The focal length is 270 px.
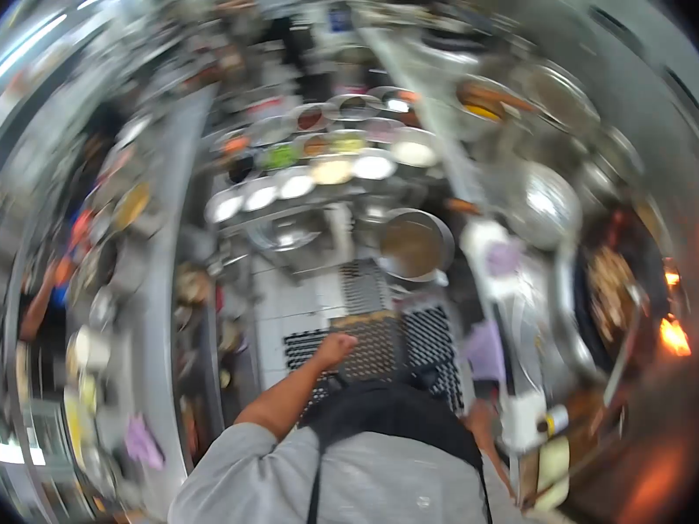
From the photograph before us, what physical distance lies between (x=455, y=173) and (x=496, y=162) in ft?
0.577

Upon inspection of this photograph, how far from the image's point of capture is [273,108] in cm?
181.6

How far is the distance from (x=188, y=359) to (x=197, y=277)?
1.097 feet

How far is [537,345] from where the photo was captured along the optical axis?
0.531 meters

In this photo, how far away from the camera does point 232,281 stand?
125.2 centimetres

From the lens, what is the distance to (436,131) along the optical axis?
2.521ft

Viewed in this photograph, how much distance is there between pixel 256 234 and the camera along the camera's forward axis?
1.139 meters

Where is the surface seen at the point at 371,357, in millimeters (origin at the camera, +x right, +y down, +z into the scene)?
(116, 486, 1312)

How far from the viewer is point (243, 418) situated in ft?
1.266

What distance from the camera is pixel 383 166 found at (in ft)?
2.521

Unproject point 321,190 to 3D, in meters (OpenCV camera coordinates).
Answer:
(-0.084, -0.218, 0.798)

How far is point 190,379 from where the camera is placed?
34.84 inches

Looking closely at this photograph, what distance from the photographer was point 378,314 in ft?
4.474

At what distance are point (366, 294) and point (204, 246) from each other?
833 millimetres

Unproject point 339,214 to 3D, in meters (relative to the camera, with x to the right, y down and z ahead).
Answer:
(-0.042, -0.205, 1.137)
